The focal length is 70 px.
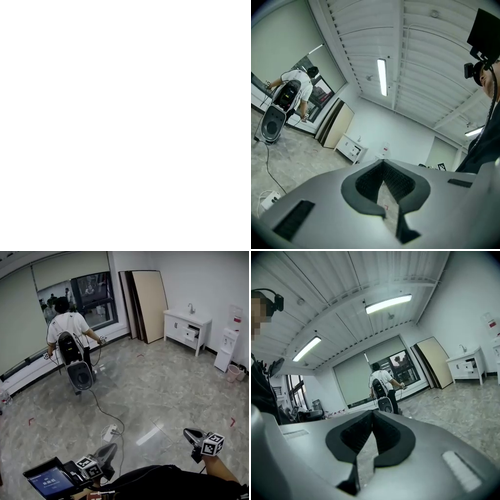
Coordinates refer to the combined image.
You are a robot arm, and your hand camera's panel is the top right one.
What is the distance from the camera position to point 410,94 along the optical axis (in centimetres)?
216.8

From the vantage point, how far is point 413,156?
2.598m

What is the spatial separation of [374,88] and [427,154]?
3582mm

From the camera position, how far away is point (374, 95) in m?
3.529

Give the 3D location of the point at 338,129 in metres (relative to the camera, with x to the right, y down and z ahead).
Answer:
(-1.531, 0.211, 2.949)

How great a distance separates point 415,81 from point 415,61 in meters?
0.581

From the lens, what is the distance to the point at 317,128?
101.37 inches

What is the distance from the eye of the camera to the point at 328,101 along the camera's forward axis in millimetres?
2828

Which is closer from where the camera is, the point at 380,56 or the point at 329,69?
the point at 380,56

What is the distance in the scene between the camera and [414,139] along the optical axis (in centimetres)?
282.7

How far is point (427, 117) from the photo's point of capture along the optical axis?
260.3 centimetres

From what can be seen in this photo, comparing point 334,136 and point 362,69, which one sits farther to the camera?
point 334,136

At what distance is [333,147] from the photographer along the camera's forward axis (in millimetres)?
2844

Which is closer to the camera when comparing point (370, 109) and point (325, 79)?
point (325, 79)

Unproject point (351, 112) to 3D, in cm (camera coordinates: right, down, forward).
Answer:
(-115.0, -58.8, 344.8)

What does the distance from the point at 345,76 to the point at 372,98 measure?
163.8 centimetres

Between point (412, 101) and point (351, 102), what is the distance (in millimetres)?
2877
